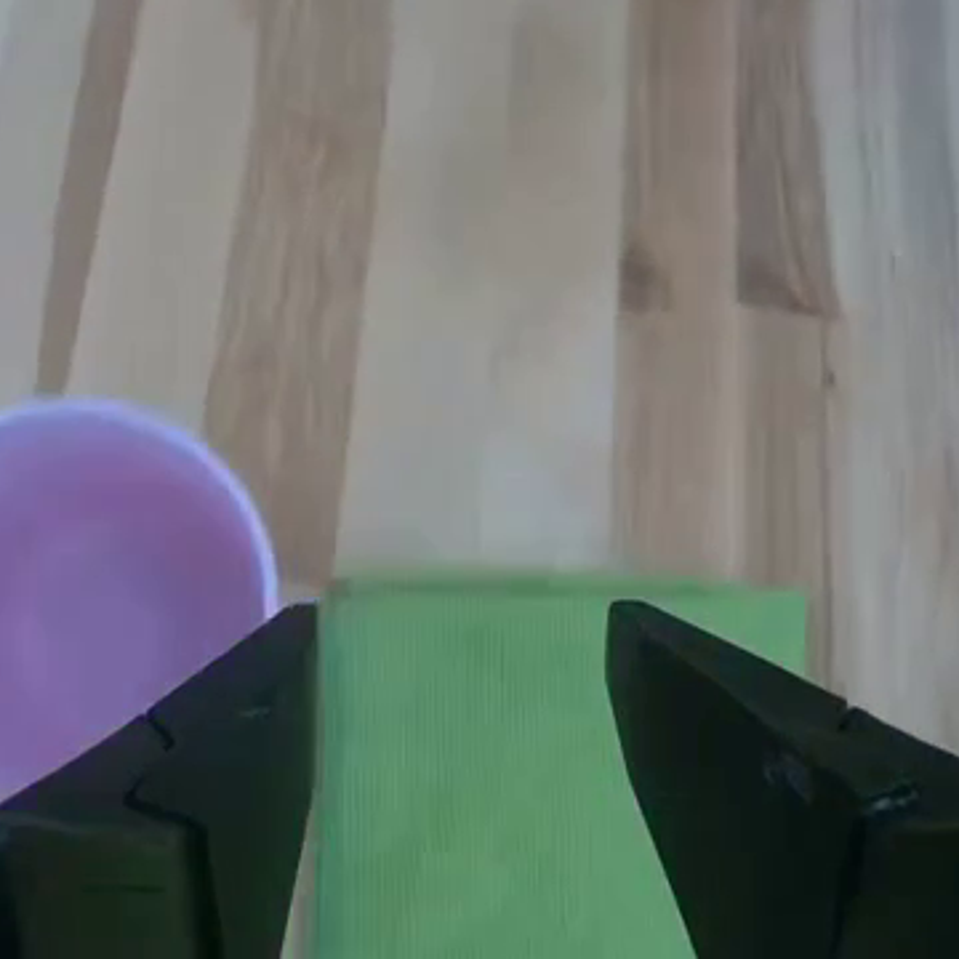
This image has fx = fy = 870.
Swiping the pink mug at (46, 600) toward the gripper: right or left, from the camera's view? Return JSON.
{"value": "right"}
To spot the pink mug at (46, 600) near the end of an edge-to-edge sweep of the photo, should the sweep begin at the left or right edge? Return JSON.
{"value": "right"}
